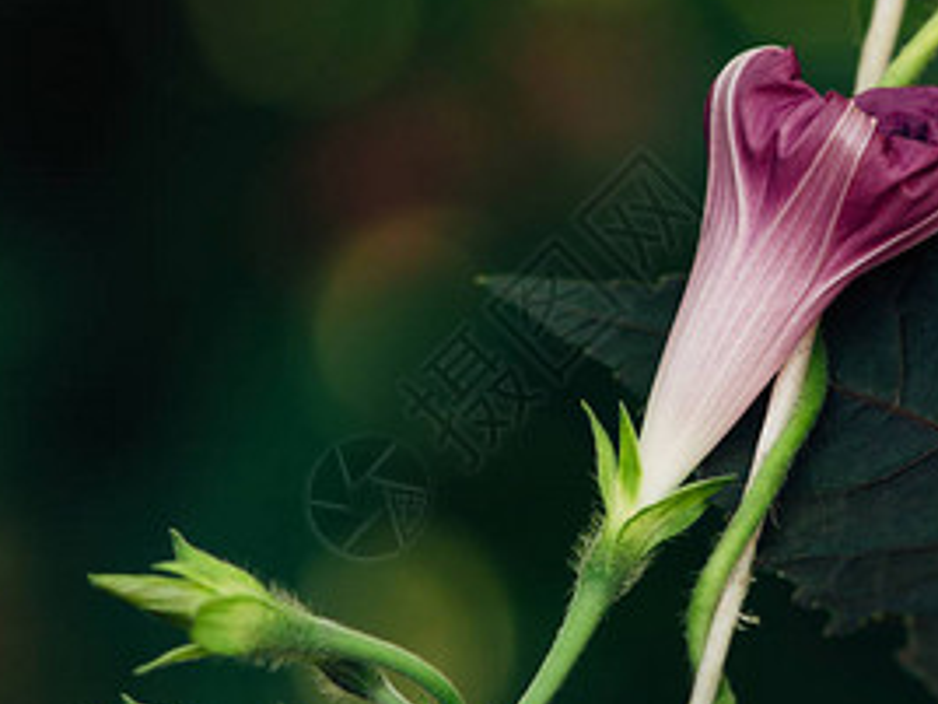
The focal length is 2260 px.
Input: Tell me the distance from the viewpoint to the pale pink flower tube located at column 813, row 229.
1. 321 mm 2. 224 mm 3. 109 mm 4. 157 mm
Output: 2
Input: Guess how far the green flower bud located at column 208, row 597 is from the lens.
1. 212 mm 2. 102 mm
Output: 1
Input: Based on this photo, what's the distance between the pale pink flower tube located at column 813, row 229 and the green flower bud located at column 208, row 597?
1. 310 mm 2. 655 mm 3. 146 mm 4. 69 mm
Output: 4
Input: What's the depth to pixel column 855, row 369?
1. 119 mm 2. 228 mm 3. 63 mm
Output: 2
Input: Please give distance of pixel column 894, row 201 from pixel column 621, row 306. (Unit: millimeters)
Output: 33 mm
